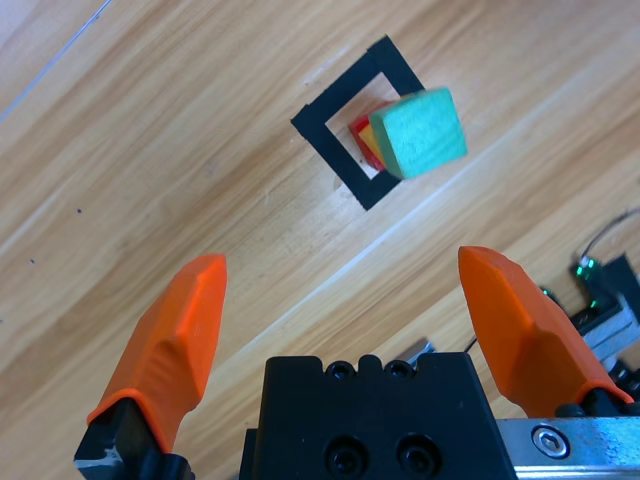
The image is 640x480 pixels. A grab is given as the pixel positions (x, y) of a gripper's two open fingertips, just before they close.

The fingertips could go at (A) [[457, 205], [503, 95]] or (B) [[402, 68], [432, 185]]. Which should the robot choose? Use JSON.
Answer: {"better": "B", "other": "misses"}

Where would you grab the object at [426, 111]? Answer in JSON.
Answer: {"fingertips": [[356, 100], [459, 162]]}

